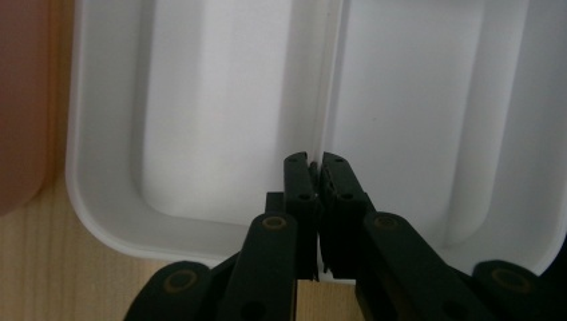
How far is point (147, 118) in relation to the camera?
107 mm

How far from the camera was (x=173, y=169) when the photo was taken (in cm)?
11.1

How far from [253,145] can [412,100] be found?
0.225ft

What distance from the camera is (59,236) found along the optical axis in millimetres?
122

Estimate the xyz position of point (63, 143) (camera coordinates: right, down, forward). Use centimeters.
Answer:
(-8.0, -0.6, 10.4)

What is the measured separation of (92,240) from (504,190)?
18.6 centimetres

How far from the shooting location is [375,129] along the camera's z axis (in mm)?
123

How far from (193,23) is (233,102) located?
0.038m

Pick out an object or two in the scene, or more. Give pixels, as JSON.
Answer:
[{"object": "white tray", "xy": [100, 221]}]

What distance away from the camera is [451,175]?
0.130 m

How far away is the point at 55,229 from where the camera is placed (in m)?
0.122

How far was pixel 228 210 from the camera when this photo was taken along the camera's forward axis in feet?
0.385

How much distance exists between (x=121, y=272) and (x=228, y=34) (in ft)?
0.365

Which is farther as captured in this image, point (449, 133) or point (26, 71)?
point (449, 133)

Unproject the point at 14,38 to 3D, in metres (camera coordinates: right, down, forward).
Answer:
(-0.091, -0.041, 0.098)

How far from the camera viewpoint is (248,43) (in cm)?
12.0

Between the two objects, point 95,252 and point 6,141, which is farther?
point 95,252
